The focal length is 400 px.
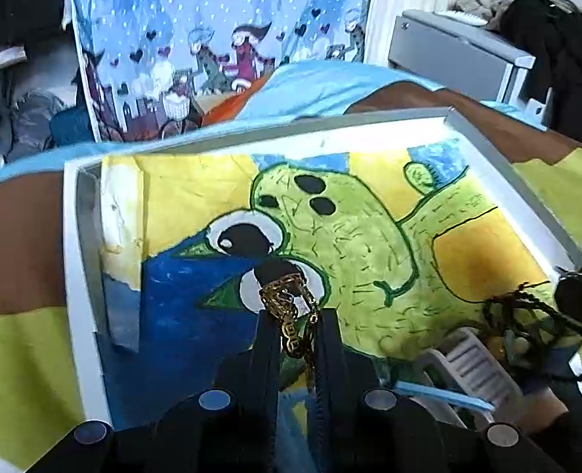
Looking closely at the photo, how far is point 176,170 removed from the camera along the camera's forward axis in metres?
0.262

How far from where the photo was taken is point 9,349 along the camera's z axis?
0.177 meters

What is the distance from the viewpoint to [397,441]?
65 millimetres

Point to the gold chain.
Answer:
(290, 310)

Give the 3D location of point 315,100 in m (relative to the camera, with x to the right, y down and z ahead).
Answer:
(0.029, -0.160, 0.457)

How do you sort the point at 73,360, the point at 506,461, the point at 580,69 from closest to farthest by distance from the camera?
1. the point at 506,461
2. the point at 73,360
3. the point at 580,69

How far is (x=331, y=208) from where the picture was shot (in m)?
0.297

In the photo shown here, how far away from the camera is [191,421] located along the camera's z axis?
71 millimetres

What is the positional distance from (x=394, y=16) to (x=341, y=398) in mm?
1066

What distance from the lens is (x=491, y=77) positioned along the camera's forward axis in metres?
0.679

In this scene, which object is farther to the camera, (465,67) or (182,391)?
(465,67)

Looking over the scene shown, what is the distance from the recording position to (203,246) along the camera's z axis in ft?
0.832

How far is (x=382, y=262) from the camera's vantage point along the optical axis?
0.277 m

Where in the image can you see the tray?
[81, 267]

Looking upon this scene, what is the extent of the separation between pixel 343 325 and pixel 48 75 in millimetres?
1217

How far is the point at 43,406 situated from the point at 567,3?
117.7 centimetres

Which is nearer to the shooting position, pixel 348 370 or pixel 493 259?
pixel 348 370

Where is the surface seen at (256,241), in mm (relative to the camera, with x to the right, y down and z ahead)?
(-23, 4, 265)

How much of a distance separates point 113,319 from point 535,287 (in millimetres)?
312
